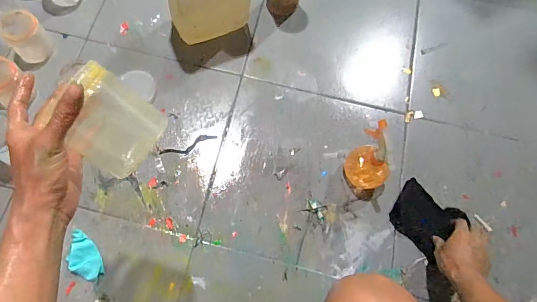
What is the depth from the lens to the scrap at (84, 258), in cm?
72.0
